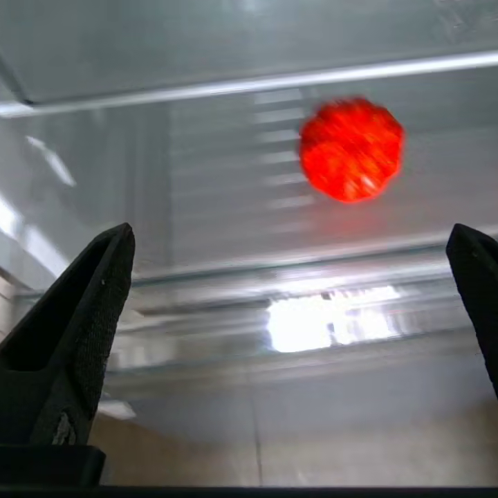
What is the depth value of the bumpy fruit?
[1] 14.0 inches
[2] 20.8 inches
[1]
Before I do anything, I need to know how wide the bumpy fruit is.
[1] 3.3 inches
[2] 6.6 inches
[1]
